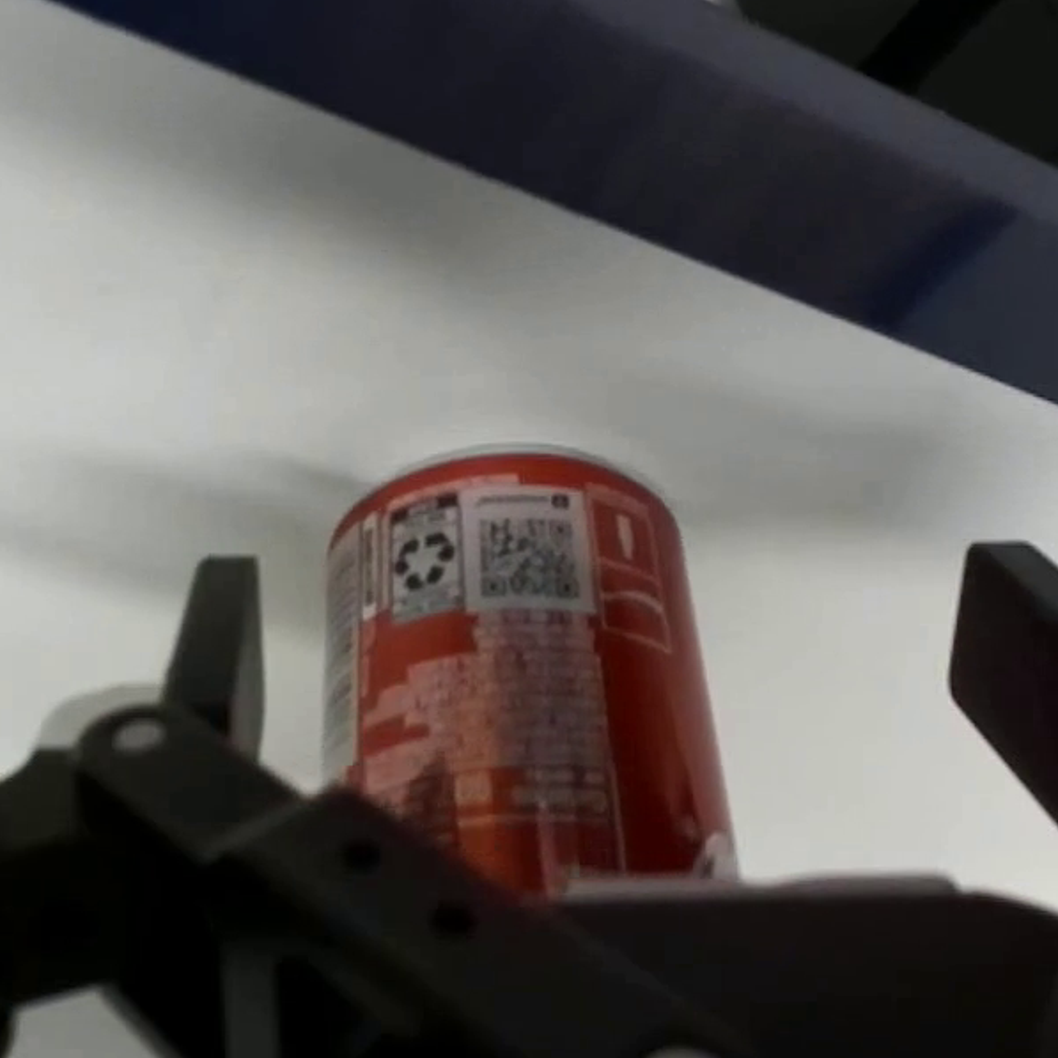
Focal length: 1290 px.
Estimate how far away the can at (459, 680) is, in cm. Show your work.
Real size: about 5.6 cm
Opposite edges: (325, 697), (698, 652)
Size in the image = sqrt((698 - 325)^2 + (697 - 652)^2) = 376 px
Distance from the camera = focal length * real size / size in the image = 1290 * 5.6 / 376 = 19.2 cm
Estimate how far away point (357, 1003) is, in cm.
8.5
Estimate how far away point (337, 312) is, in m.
0.178
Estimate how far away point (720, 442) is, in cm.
19.5
